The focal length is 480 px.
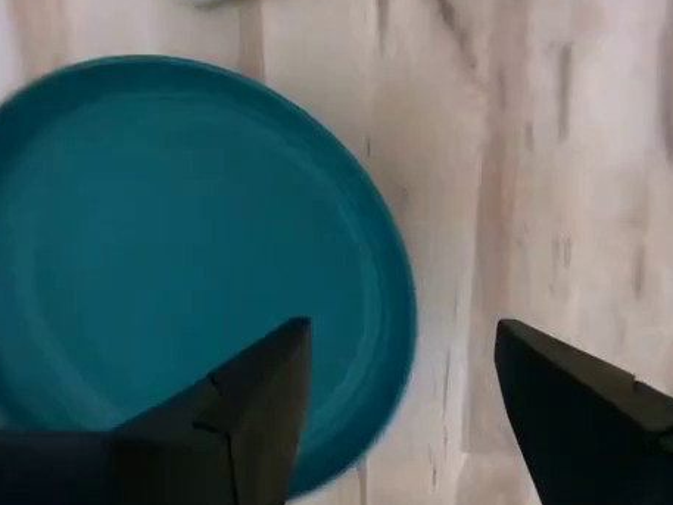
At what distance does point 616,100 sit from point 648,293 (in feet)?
0.276

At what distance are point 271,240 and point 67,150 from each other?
0.304 ft

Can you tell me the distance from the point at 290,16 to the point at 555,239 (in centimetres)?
14.2

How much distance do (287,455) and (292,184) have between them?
0.131 meters

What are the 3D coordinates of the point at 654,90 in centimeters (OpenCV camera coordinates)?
(12.3, -6.3, 17.6)

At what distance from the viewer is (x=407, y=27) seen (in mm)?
183

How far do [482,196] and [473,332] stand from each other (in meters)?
0.063

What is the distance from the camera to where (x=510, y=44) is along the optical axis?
0.179m

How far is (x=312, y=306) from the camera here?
21.4 centimetres

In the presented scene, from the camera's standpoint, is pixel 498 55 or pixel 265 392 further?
pixel 498 55

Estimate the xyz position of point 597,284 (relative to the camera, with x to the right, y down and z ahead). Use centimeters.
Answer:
(11.4, 1.4, 20.1)

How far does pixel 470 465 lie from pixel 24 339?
22.2 centimetres

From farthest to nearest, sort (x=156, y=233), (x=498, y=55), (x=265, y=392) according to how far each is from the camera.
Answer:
1. (x=156, y=233)
2. (x=498, y=55)
3. (x=265, y=392)

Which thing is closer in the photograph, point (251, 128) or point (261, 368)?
point (261, 368)

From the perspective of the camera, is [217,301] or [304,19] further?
[217,301]

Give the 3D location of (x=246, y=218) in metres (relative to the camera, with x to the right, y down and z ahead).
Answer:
(-0.038, -0.015, 0.207)

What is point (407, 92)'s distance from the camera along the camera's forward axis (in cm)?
19.0

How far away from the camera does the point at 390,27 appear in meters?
0.184

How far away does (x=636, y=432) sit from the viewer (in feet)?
0.194

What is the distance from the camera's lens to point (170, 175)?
0.205 m

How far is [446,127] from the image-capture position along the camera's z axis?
0.191m

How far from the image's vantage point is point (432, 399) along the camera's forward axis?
228mm

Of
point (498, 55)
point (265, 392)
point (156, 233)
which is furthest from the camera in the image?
point (156, 233)
